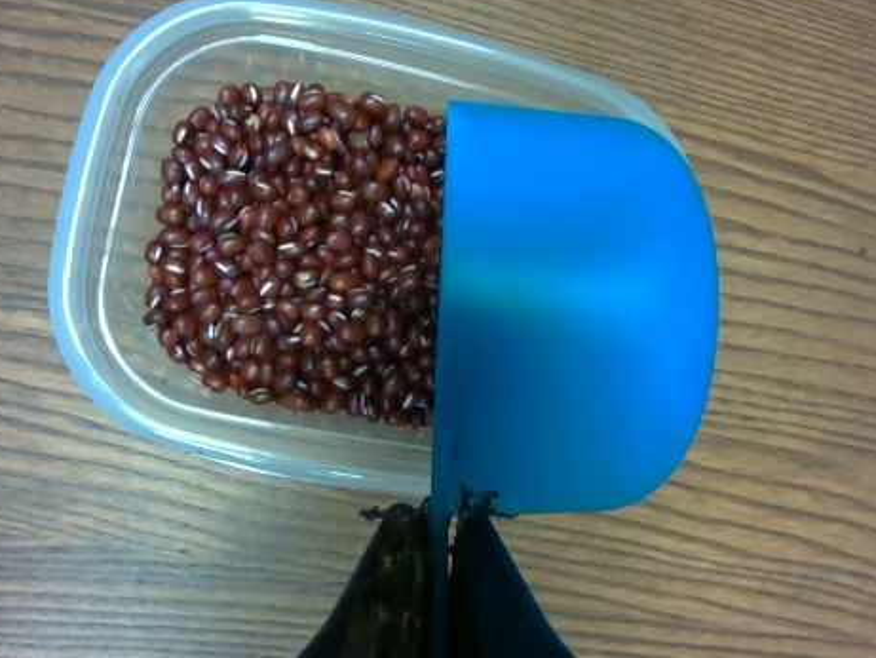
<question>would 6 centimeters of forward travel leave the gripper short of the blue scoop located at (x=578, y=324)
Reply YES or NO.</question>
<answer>NO</answer>
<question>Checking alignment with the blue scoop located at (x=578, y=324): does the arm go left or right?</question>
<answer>Relative to the gripper, the blue scoop located at (x=578, y=324) is on the right.</answer>
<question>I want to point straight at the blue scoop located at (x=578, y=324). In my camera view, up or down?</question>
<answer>Pointing the TCP at the blue scoop located at (x=578, y=324) means moving it in the image up.</answer>
